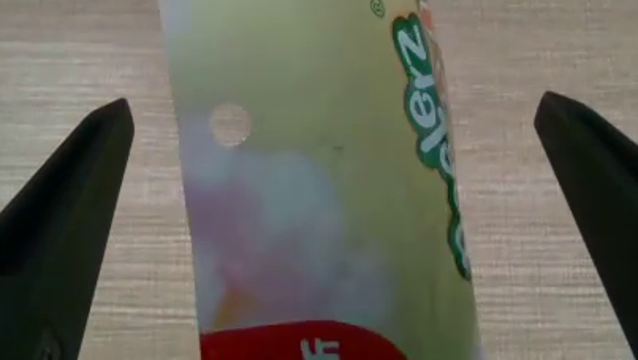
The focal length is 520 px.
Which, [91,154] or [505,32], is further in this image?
[505,32]

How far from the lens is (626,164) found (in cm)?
9.8

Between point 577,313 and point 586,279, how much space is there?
16 millimetres

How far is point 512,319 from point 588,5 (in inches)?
6.19

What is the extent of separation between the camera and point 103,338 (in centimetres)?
24.7

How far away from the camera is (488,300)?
9.84 inches

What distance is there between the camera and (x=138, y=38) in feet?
0.825

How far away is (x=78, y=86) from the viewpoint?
0.252m

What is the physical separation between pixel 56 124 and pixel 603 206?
24.5 centimetres

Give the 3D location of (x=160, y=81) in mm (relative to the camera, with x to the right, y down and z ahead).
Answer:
(-81, -50, 252)

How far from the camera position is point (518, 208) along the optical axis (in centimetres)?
25.3

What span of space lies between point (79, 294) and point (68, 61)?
204mm

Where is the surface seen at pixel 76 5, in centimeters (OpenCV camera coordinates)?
(-12.7, -9.1, 25.3)

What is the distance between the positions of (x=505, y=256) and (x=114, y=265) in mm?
189

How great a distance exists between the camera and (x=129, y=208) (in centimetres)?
25.0

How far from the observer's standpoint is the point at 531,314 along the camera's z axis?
248 millimetres

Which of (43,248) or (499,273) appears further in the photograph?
(499,273)

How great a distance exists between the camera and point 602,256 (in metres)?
0.101

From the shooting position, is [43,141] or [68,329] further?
[43,141]

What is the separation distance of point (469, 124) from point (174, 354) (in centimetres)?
17.8

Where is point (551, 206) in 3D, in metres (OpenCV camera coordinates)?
(0.111, 0.012, 0.254)
